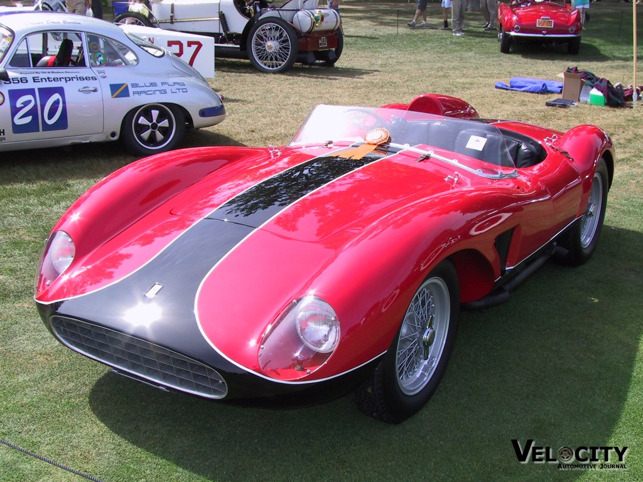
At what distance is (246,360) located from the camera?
2.37m

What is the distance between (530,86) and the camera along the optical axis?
34.6 ft

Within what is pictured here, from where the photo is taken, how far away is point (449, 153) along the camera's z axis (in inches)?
150

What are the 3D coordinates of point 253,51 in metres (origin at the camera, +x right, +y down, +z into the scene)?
(-1.21, -3.40, 11.87)

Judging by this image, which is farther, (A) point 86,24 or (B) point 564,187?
(A) point 86,24

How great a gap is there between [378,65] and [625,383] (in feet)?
35.6

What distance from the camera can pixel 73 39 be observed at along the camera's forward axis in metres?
6.39

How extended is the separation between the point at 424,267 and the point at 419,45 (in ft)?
46.1

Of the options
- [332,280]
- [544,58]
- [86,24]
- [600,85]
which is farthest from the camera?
[544,58]

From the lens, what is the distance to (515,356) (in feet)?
11.2

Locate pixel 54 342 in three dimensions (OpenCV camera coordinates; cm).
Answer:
(-136, 52, 337)

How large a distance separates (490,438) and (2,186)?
4690 mm

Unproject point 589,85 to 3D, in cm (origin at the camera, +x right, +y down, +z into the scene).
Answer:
(402, -233, 991)

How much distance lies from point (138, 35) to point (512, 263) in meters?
6.80

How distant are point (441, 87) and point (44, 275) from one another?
894 cm

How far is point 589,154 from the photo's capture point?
4.31 metres

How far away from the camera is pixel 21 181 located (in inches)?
230

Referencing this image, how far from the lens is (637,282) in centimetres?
432

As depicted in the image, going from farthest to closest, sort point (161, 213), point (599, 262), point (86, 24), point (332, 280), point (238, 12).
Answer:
point (238, 12) → point (86, 24) → point (599, 262) → point (161, 213) → point (332, 280)

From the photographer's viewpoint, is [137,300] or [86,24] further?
[86,24]

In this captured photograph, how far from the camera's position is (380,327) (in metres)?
2.46

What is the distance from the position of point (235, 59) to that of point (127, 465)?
38.4 feet

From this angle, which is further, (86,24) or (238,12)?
(238,12)
